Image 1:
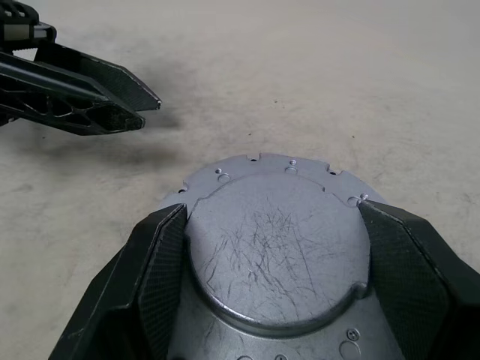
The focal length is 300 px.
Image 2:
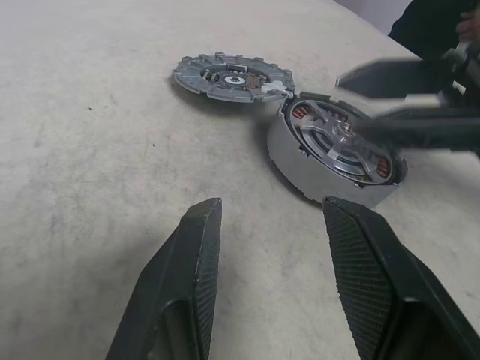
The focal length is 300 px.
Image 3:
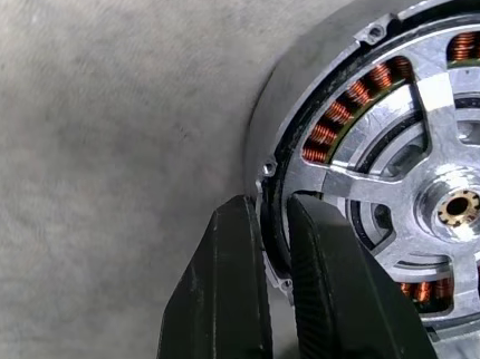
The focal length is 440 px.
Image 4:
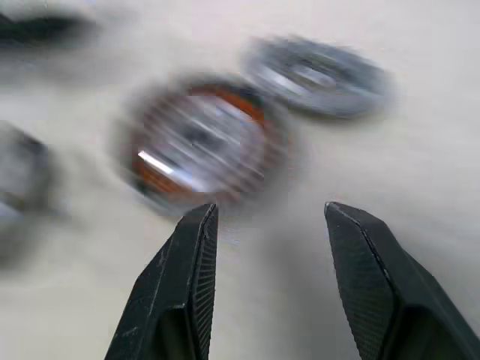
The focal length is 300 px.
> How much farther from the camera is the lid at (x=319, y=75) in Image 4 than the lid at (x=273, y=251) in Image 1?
9.2 centimeters.
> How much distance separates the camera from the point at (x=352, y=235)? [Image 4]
7.9 centimeters.
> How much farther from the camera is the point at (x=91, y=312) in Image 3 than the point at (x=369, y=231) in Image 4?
4.6 centimeters.
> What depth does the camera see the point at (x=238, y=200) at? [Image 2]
16.0 centimeters.
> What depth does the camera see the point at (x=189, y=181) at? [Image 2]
15.7 centimeters.
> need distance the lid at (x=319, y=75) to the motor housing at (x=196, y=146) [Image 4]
8.8 centimeters.
